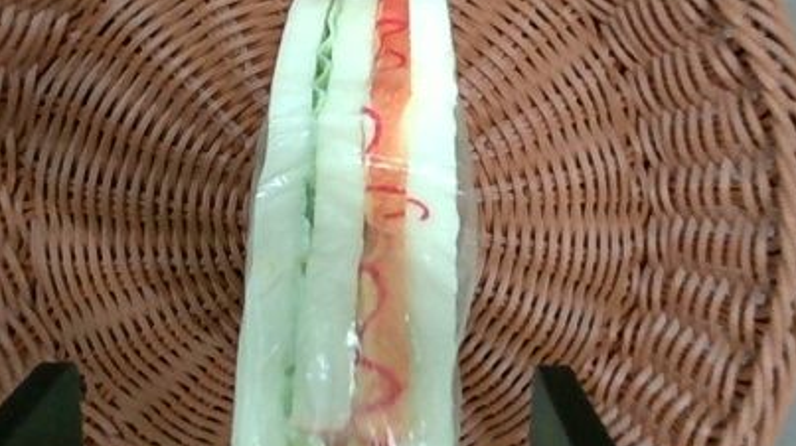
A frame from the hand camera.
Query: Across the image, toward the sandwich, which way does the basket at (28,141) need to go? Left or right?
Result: right
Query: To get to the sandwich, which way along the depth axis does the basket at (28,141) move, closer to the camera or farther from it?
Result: closer
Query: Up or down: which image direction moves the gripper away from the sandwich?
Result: down
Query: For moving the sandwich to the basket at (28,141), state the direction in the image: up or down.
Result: up
